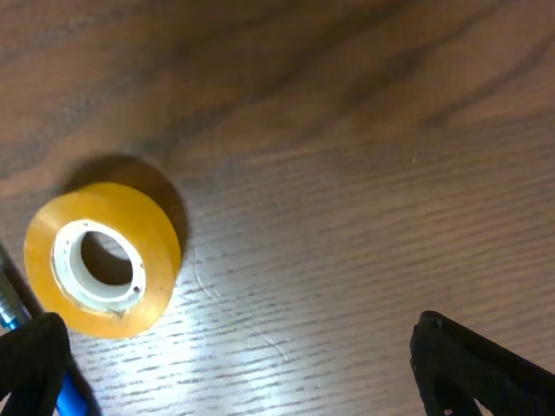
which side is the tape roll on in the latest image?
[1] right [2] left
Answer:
[2]
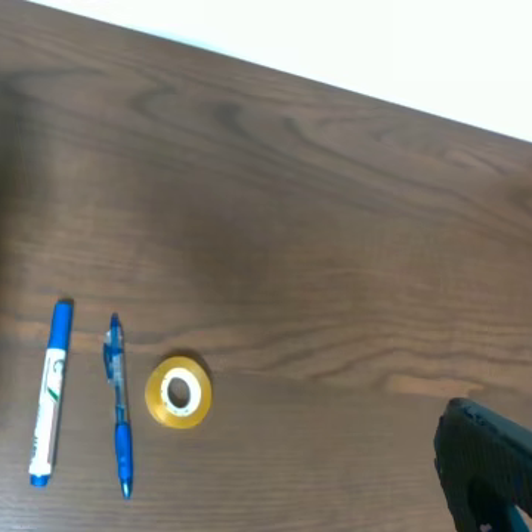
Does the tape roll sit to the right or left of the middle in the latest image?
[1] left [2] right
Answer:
[1]
